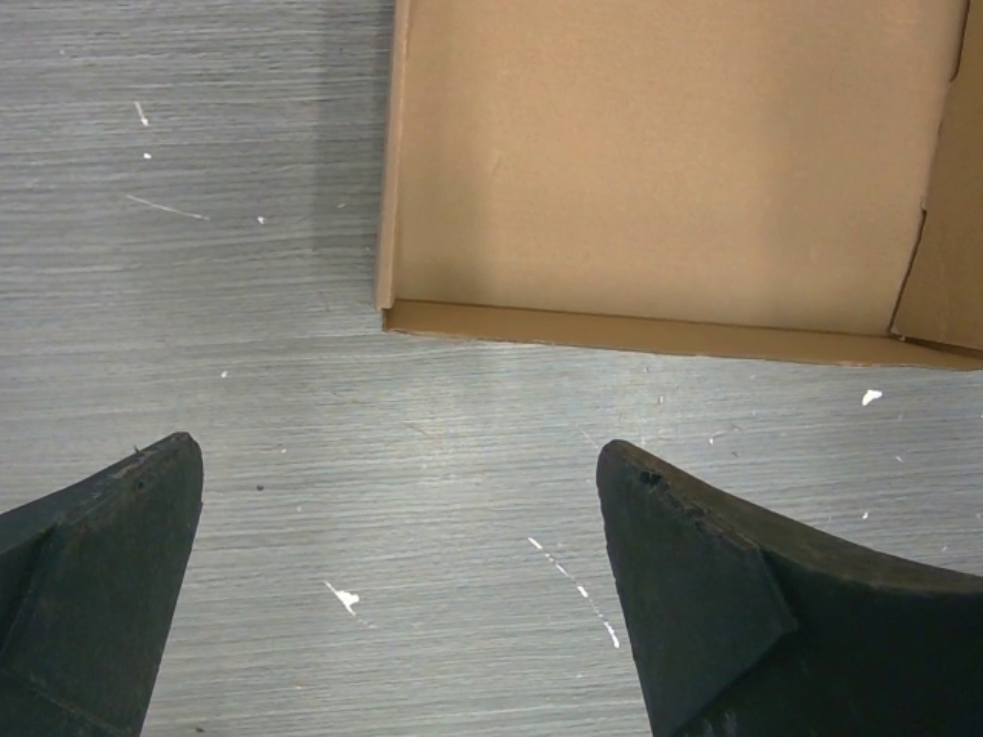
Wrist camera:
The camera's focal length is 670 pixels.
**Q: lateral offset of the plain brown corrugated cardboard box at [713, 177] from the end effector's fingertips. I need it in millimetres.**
right 143

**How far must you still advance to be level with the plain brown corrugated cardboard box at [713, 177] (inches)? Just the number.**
7.1

